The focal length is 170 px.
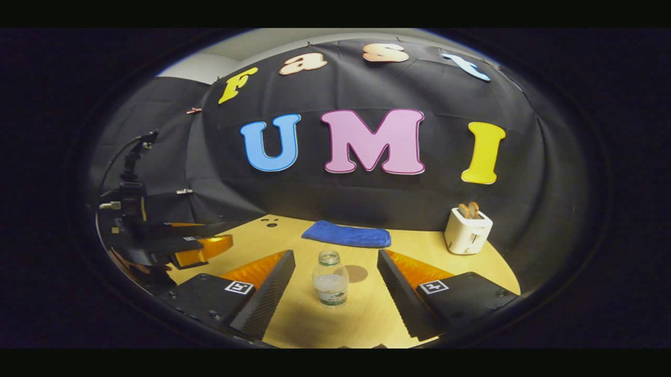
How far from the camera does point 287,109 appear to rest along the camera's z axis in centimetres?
66.8

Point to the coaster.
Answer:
(357, 273)

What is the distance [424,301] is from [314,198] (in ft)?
2.466

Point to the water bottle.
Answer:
[330,285]

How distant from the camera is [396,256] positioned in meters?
0.132

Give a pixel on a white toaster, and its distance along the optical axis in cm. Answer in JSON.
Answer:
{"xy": [467, 230], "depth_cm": 45.1}

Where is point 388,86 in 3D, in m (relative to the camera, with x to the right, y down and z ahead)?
(0.226, -0.539, 0.506)

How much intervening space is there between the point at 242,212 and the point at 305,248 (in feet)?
1.637

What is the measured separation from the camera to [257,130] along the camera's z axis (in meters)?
0.728

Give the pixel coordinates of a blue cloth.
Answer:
(347, 235)

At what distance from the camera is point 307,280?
45.0 centimetres

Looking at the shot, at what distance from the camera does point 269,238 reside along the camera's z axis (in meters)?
0.717

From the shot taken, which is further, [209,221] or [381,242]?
[209,221]

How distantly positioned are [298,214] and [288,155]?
1.100 ft

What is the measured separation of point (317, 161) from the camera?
0.729 metres

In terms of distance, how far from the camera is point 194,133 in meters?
0.657

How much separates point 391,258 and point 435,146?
62.3cm

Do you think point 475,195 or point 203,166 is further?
point 203,166

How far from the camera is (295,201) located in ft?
2.733

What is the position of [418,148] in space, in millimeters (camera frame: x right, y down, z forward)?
(331, -247, 571)
